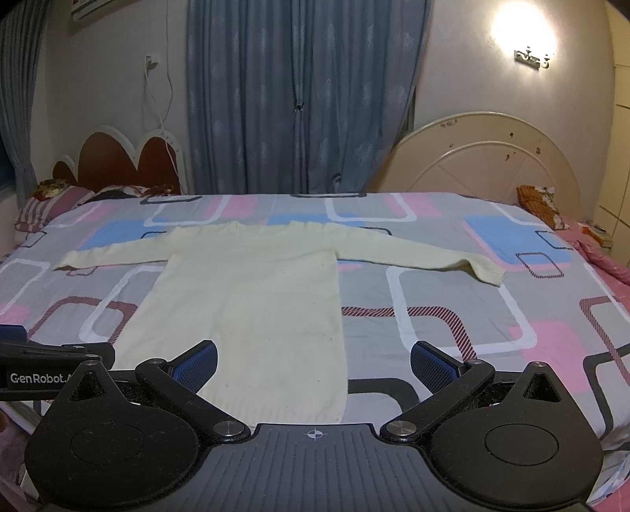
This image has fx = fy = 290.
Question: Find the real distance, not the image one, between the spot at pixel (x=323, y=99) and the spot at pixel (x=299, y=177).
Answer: Straight line: 0.491 m.

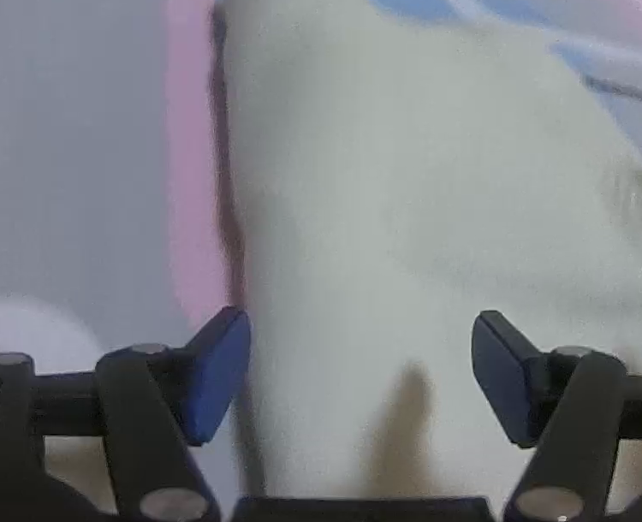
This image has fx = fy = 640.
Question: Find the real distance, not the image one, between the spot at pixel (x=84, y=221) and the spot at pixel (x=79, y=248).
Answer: Straight line: 0.011 m.

